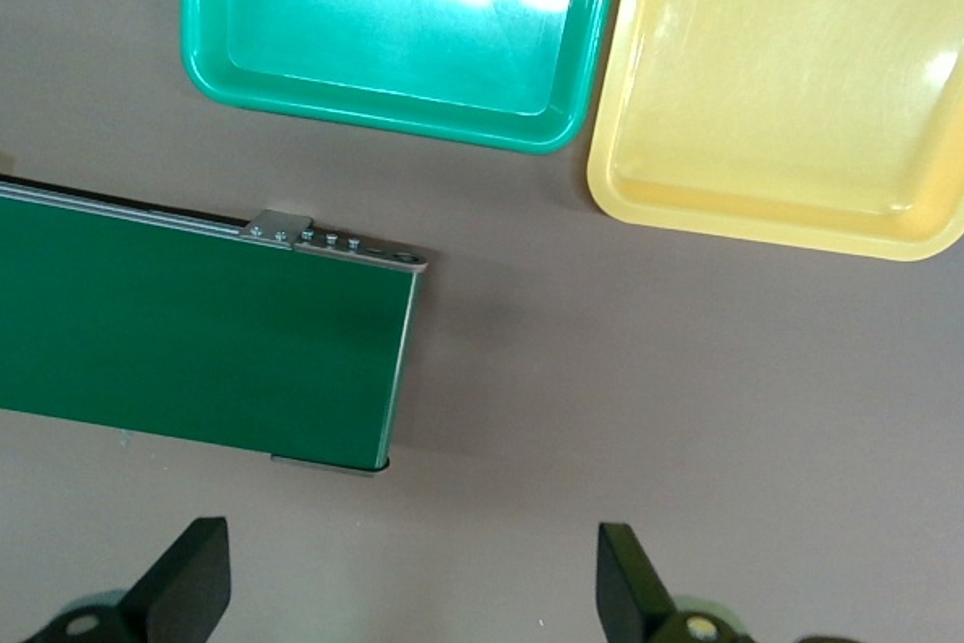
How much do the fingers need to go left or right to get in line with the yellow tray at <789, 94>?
Something like 9.0in right.

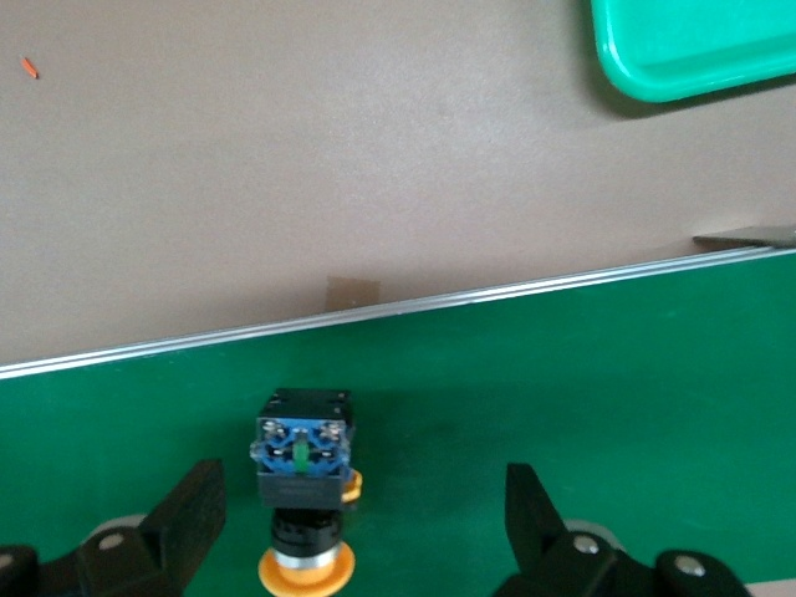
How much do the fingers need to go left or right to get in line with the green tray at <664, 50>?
Something like 5.7in right.

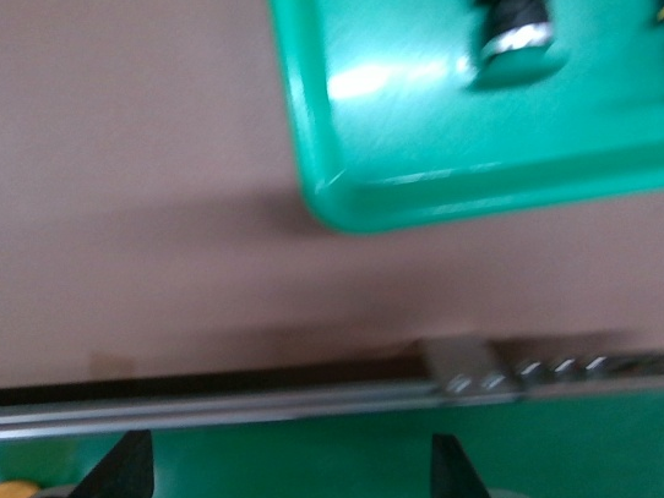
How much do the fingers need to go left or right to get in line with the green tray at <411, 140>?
Something like 2.2in right.

